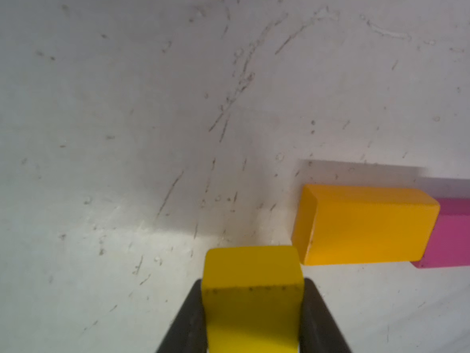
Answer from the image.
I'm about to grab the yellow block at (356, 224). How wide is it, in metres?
My estimate is 0.031 m.
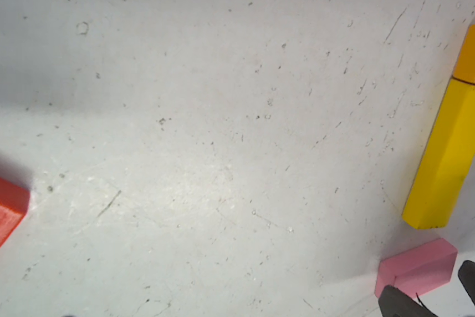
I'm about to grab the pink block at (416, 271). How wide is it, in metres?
My estimate is 0.032 m.
